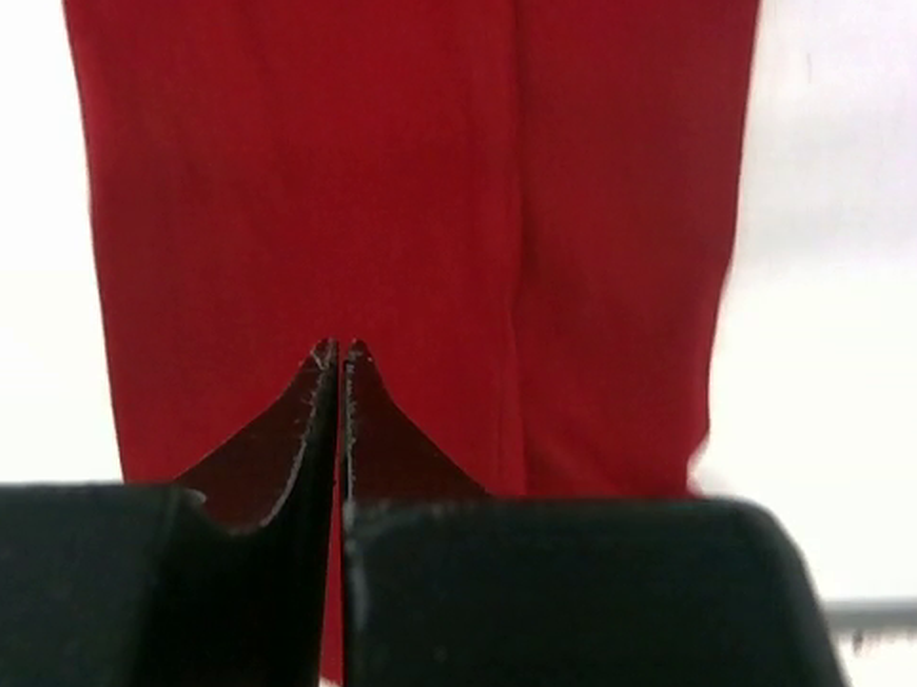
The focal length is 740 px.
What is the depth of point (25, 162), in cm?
25.0
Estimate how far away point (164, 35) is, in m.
0.24
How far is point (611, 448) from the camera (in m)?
0.26
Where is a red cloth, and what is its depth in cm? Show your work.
Position in the image: (411, 61)
Endpoints: (88, 153), (739, 153)
Size in the image = 739 - 88 = 651 px
True size ~ 21.2 cm
Depth = focal length * true size / size in the image = 740 * 21.2 / 651 = 24.1 cm
